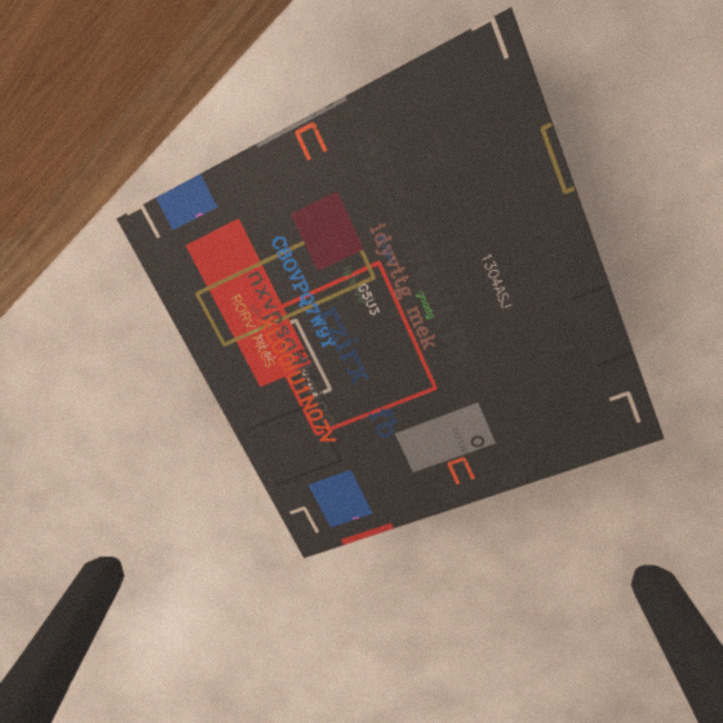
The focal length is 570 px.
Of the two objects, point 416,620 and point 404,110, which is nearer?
point 404,110

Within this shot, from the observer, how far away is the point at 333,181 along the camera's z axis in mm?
264

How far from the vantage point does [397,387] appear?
290mm

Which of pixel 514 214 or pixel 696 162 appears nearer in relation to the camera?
pixel 514 214

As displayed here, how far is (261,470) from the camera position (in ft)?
1.032

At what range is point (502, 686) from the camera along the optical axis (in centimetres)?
45.5

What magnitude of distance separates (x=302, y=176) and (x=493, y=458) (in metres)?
0.170

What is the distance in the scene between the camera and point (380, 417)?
29.6cm

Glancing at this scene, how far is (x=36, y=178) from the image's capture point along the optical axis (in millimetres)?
1027

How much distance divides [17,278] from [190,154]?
3.345ft

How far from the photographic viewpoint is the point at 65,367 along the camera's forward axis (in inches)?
16.39

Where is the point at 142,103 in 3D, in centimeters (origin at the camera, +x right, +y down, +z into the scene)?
(-40.2, -47.3, 104.5)

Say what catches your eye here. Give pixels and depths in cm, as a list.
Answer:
- box (402, 297): 27.6 cm

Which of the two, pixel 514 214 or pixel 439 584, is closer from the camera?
pixel 514 214

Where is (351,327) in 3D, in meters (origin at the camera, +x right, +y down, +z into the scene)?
(-0.005, -0.017, 0.284)

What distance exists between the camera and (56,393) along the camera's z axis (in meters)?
0.424

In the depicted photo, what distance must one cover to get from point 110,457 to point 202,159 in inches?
9.19

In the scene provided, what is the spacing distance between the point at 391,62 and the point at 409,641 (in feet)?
1.361
